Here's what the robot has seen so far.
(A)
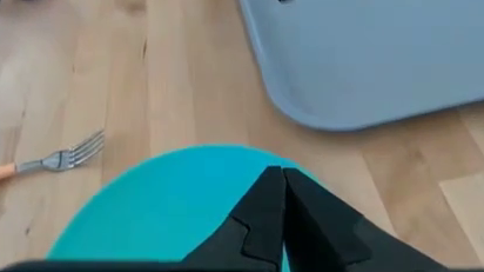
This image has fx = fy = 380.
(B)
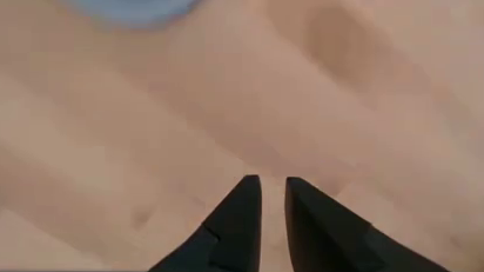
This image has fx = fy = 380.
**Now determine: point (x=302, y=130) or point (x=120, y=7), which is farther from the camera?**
Point (x=302, y=130)

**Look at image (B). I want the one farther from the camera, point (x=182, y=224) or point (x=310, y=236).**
Point (x=182, y=224)

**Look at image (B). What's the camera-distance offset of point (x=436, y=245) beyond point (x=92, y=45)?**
5.4 centimeters

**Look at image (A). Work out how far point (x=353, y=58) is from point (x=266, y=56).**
9.2 centimeters

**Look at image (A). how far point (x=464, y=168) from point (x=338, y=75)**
14.7 centimeters

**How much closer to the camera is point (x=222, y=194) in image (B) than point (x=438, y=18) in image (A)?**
10.9 centimeters

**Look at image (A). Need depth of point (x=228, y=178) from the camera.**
32.3 centimeters

